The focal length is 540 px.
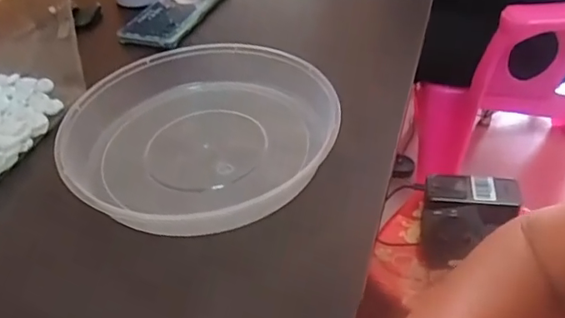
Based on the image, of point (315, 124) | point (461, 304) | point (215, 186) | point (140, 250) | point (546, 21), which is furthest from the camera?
point (546, 21)

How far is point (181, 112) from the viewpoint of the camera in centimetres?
52.5

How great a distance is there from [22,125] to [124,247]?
195 mm

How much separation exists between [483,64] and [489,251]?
0.73 metres

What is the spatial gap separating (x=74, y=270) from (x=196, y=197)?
10.8 centimetres

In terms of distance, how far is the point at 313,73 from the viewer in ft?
1.65

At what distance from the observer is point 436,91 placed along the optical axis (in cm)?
112.4

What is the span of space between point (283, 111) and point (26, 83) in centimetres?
29.0

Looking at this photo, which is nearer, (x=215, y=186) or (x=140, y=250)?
(x=140, y=250)

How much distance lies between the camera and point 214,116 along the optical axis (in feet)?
1.71

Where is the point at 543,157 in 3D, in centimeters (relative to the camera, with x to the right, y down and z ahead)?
(76.7, -0.4, 159.6)

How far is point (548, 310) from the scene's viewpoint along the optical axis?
1.030ft

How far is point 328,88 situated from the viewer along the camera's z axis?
49.1 centimetres

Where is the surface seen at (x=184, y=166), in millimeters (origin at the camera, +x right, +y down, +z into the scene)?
(-85, 7, 471)

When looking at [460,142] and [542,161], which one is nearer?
[460,142]

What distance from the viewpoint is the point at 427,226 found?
0.75 metres

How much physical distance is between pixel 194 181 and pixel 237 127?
74 mm

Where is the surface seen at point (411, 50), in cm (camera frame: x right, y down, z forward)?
(18.2, -15.3, 76.7)

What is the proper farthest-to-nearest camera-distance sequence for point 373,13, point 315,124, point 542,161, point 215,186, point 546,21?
point 542,161 → point 546,21 → point 373,13 → point 315,124 → point 215,186

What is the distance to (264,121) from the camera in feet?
1.69

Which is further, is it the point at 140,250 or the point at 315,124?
the point at 315,124

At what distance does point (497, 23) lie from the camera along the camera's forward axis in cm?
92.2

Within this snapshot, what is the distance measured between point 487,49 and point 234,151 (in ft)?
2.13
